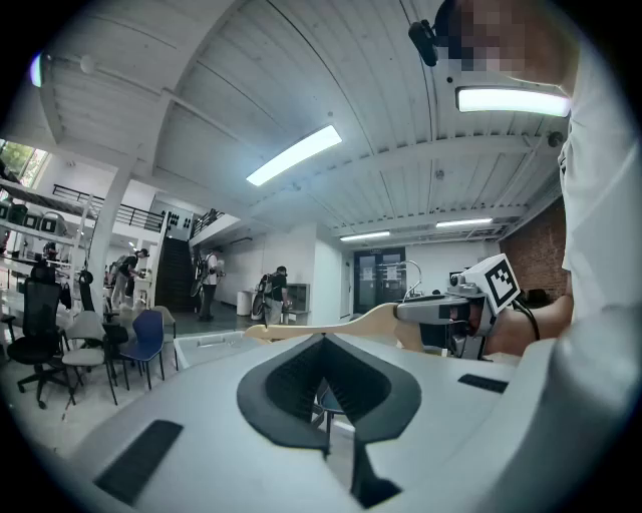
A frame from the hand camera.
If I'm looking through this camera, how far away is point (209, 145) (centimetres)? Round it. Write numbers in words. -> one hundred forty-one centimetres
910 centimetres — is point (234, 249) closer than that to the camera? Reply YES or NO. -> YES
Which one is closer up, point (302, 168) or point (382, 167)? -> point (382, 167)
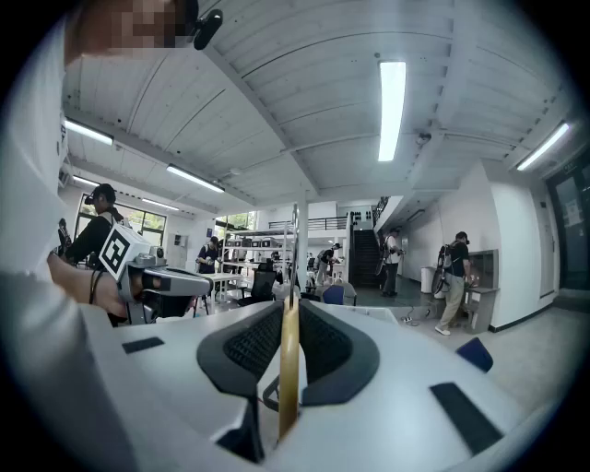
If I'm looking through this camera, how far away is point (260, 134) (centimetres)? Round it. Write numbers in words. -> one hundred sixty-five centimetres
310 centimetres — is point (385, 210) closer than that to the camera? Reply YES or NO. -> NO
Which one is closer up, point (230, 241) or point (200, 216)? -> point (230, 241)
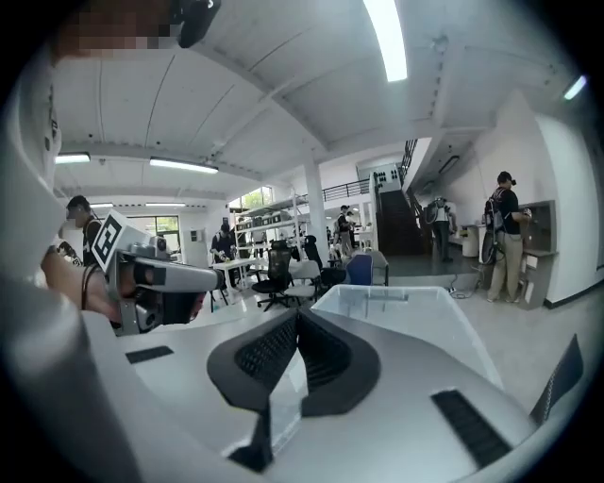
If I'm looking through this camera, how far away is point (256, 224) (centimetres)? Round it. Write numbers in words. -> three hundred fifteen centimetres
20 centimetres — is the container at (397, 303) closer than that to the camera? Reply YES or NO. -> NO
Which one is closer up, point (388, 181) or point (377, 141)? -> point (377, 141)
